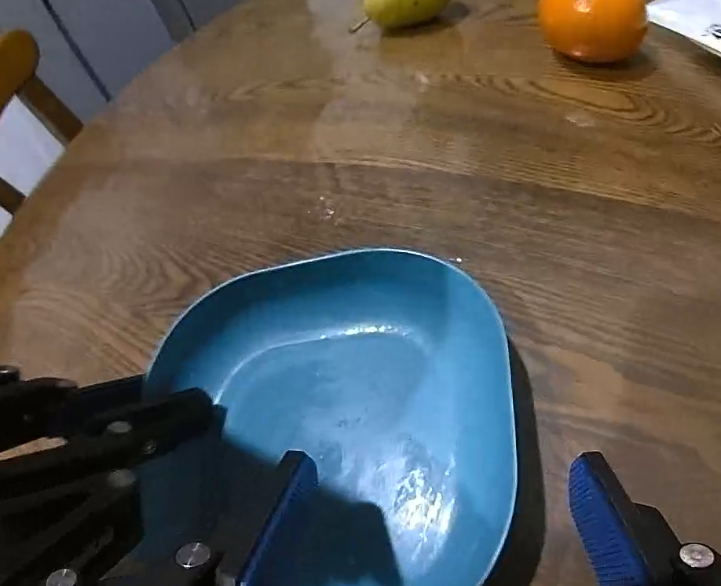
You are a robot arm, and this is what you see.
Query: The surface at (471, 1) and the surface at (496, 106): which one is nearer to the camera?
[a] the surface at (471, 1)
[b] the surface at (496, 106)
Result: b
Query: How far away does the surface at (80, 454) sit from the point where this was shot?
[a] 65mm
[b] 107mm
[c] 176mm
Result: b
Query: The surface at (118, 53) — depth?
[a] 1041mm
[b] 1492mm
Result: a
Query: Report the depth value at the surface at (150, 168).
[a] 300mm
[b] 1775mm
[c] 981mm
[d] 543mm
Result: a
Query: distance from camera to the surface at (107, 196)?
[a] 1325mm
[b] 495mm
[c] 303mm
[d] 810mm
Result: c
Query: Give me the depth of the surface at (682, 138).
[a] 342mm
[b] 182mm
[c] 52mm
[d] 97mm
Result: b
